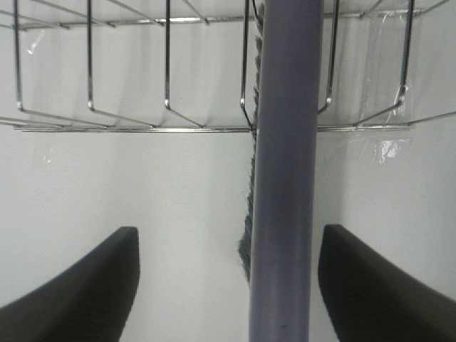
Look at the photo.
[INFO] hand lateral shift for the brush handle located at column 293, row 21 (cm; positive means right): +3.4
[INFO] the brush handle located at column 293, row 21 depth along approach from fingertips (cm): 8.9
